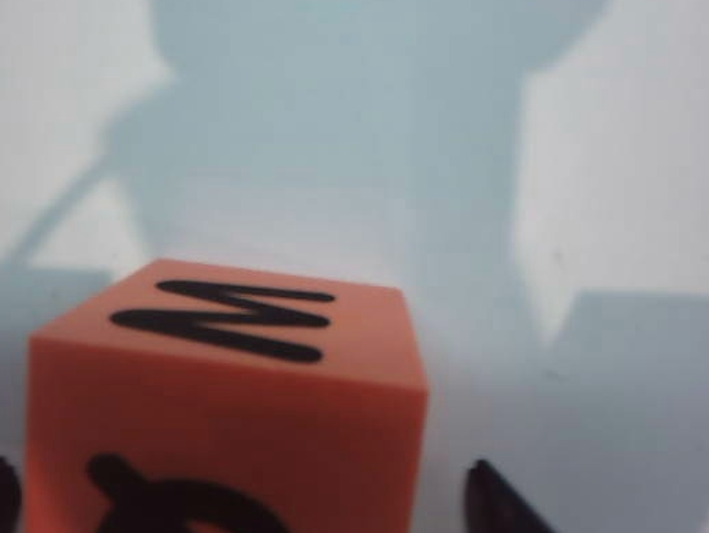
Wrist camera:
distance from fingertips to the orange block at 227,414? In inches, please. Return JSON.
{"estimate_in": 0.8}

